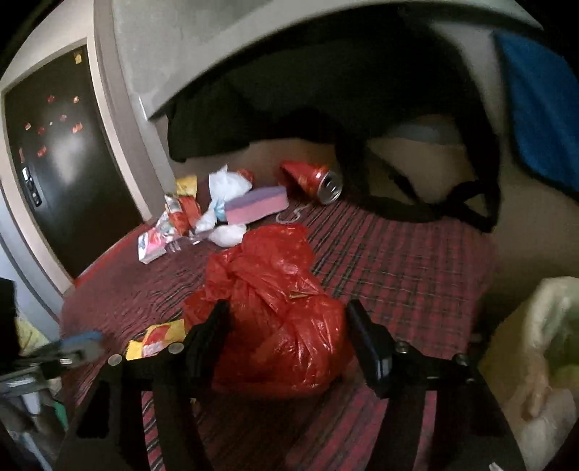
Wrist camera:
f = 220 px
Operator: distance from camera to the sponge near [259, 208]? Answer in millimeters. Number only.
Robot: 313
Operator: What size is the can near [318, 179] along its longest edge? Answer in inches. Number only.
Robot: 3.6
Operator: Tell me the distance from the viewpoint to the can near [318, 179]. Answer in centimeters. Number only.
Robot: 29.2
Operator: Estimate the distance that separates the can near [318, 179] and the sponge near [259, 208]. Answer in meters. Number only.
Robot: 0.093
